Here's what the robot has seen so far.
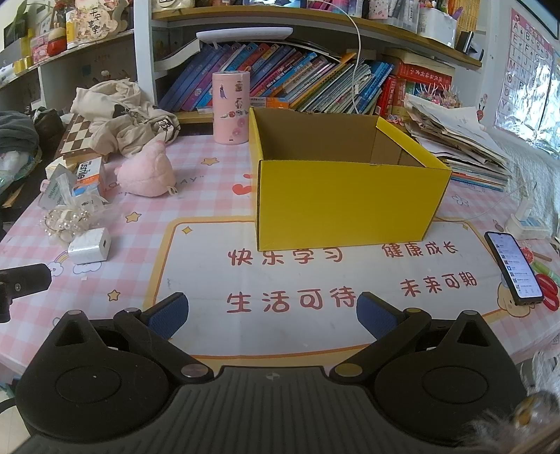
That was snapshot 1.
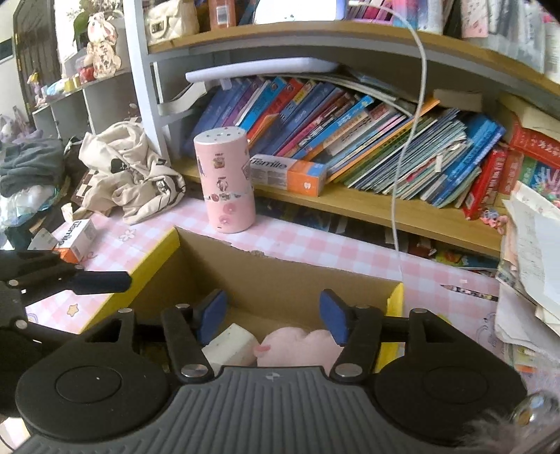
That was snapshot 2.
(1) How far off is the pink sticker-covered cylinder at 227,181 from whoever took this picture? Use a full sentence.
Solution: The distance from the camera to the pink sticker-covered cylinder at 227,181 is 39.0 centimeters.
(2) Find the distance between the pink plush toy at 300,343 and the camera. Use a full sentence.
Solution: The depth of the pink plush toy at 300,343 is 22.4 centimeters.
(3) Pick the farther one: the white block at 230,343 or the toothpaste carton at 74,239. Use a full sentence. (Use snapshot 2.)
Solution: Looking at the white block at 230,343 and the toothpaste carton at 74,239, the one further back is the toothpaste carton.
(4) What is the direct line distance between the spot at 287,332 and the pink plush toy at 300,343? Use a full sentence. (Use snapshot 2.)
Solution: The segment joining the spot at 287,332 and the pink plush toy at 300,343 has a length of 2.3 centimeters.
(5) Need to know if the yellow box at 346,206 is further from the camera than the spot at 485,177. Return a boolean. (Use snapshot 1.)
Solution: False
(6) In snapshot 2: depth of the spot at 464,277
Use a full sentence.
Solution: The distance from the camera to the spot at 464,277 is 34.5 centimeters.
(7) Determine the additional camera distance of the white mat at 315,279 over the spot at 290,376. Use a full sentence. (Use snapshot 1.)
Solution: The distance from the camera to the white mat at 315,279 exceeds that to the spot at 290,376 by 23.5 centimeters.
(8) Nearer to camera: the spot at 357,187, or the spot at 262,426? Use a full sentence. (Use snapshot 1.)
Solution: Looking at the spot at 357,187 and the spot at 262,426, the camera sits closer to the spot at 262,426.
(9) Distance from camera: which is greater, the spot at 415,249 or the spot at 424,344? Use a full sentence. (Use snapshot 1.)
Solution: Between the spot at 415,249 and the spot at 424,344, the more distant from the lens is the spot at 415,249.
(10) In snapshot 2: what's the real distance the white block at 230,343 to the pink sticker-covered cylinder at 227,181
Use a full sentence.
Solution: The real-world distance between the white block at 230,343 and the pink sticker-covered cylinder at 227,181 is approximately 23.8 centimeters.
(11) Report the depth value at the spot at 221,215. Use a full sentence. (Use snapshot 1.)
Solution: From the lens, the spot at 221,215 is about 36.8 centimeters away.
